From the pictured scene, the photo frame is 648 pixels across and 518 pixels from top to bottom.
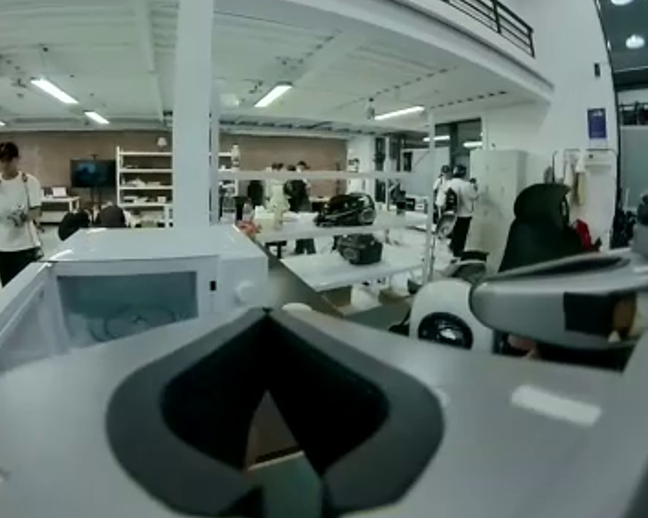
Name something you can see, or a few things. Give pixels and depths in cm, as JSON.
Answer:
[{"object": "microwave", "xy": [131, 287], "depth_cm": 59.0}]

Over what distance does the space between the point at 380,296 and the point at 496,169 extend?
3.30m

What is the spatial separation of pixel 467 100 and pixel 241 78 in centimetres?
409.7

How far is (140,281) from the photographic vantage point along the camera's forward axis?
59.1cm

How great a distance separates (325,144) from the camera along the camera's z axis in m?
5.46

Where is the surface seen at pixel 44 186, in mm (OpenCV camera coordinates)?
(-5608, -1104, 3781)

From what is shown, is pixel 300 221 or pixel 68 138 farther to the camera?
pixel 68 138

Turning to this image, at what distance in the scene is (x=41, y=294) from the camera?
1.049ft

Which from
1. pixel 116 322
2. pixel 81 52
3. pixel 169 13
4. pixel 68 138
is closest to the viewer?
pixel 116 322

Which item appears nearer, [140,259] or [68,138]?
[140,259]

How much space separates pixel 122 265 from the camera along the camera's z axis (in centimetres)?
42.0

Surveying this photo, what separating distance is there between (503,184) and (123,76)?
19.882ft

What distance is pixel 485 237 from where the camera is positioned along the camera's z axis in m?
4.70

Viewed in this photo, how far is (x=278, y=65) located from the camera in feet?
9.12

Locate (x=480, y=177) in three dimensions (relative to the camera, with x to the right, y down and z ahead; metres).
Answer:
(2.770, -1.278, 4.546)

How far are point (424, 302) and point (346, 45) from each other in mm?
2354

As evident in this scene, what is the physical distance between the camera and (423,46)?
1.97m

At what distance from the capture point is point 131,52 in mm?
1947
